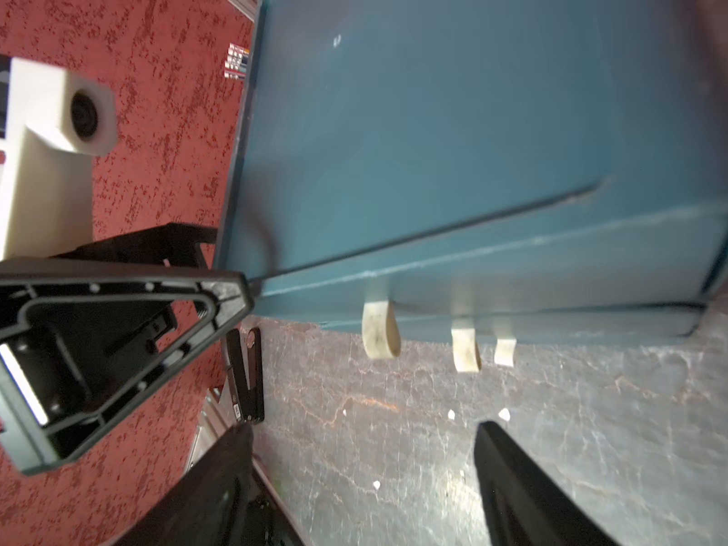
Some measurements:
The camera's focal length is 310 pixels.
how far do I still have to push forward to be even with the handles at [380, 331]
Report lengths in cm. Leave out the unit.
2.2

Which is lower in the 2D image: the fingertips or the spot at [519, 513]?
the spot at [519, 513]

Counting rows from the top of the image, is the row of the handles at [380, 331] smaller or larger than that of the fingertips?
smaller

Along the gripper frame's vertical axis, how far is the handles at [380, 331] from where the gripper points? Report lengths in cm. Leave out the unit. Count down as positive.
-2.3

